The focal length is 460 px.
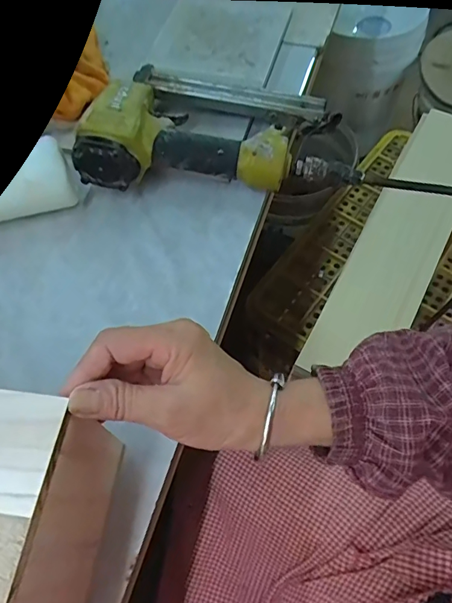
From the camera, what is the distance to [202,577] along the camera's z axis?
43.4 centimetres

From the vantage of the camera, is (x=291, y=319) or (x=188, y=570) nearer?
(x=188, y=570)

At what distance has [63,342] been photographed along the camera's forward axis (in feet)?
1.249

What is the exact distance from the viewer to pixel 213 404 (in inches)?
9.46

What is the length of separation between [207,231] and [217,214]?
0.071ft

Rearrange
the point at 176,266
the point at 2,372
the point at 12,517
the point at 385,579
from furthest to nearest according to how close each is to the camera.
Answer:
1. the point at 176,266
2. the point at 2,372
3. the point at 385,579
4. the point at 12,517

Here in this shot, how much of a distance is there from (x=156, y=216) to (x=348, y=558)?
34.3 cm

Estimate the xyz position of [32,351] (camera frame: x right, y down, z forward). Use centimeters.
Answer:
(-16.2, 4.2, 38.0)

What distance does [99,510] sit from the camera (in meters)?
0.299

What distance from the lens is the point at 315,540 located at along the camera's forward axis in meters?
0.390

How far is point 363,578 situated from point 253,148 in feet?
1.202

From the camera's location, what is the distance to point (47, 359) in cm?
37.5

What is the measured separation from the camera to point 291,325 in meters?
0.808

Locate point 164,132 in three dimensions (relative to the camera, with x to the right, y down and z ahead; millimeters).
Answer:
(-58, -157, 424)

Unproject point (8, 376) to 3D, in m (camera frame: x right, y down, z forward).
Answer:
(-0.177, 0.061, 0.372)

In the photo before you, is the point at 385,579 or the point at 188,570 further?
the point at 188,570

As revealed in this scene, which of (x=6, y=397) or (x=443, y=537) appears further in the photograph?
(x=443, y=537)

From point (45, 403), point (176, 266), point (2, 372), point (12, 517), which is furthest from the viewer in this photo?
point (176, 266)

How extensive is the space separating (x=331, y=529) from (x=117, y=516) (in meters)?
0.182

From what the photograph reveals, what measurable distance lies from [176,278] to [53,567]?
0.239 meters

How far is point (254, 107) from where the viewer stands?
0.474 meters

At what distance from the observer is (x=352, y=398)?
256 millimetres

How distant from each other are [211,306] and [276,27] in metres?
0.396
